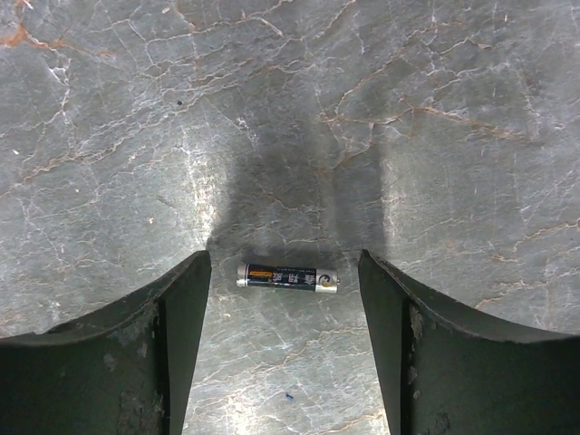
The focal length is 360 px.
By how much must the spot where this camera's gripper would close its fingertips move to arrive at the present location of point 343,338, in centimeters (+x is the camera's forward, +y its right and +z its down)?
(1.3, 2.8, 3.7)

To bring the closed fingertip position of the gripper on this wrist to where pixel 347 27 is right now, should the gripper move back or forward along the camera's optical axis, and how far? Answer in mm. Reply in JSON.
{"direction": "back", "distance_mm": 18}

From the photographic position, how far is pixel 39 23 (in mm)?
136

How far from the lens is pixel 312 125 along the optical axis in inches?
5.53

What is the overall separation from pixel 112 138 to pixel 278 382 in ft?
0.436

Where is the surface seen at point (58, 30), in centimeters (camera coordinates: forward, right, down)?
(13.6, -8.9, -7.3)

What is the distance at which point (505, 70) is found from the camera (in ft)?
0.435

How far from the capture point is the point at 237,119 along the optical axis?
0.463 ft

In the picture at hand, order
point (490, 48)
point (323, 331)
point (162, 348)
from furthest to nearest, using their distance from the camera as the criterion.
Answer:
1. point (323, 331)
2. point (490, 48)
3. point (162, 348)

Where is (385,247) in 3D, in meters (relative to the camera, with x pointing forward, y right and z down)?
(0.151, 0.041, 0.013)

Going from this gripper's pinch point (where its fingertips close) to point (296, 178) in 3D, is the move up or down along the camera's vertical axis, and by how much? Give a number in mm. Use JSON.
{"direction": "up", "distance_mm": 35}

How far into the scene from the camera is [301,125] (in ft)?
0.462

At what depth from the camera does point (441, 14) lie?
0.423 ft

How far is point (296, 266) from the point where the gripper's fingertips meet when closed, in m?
0.009

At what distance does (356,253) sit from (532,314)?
0.084 m

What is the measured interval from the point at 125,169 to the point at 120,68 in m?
0.040

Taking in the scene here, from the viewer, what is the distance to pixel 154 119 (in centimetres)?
14.3

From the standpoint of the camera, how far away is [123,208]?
0.499 feet

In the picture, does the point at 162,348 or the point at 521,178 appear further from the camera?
the point at 521,178

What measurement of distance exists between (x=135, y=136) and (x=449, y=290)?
149 millimetres

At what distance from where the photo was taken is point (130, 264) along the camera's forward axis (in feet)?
0.518

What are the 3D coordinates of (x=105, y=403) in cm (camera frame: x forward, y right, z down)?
(6.6, -3.4, 3.5)

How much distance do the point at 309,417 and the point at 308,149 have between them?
129 mm

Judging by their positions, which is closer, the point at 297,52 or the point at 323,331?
the point at 297,52

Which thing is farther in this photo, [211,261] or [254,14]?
[211,261]

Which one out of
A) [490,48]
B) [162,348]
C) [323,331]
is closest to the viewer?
[162,348]

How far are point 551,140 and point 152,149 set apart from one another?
0.523ft
